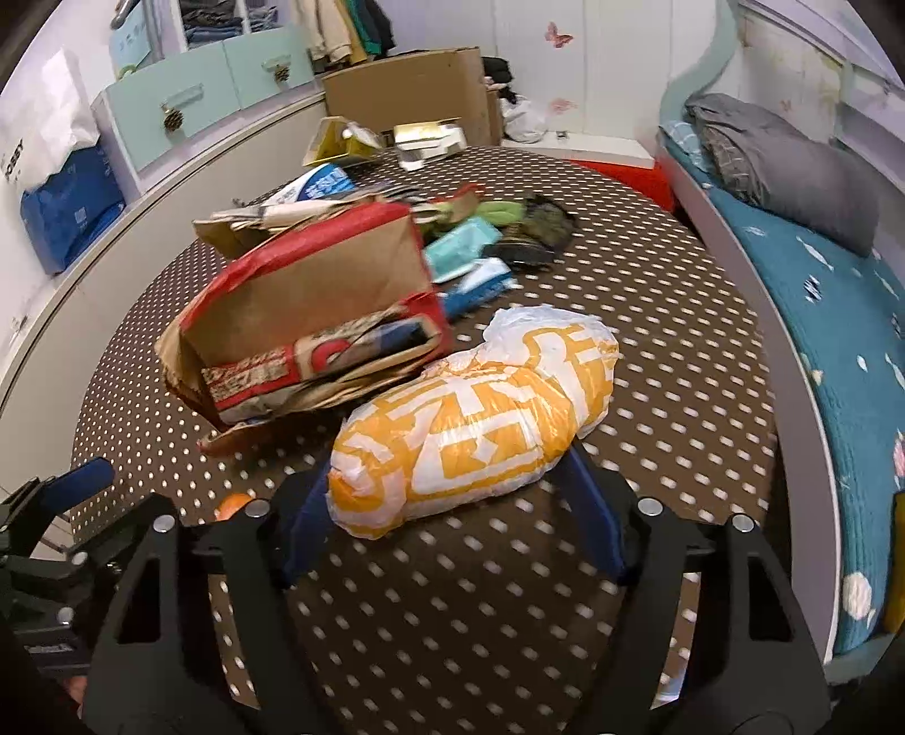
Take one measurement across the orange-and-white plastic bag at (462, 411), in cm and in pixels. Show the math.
True size ~ 5.1 cm
Edges: (432, 367), (516, 489)
Apparent size = sqrt((516 - 432)**2 + (489 - 367)**2) = 148 px
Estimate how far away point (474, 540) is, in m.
0.113
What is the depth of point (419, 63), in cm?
71.0
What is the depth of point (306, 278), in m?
0.105
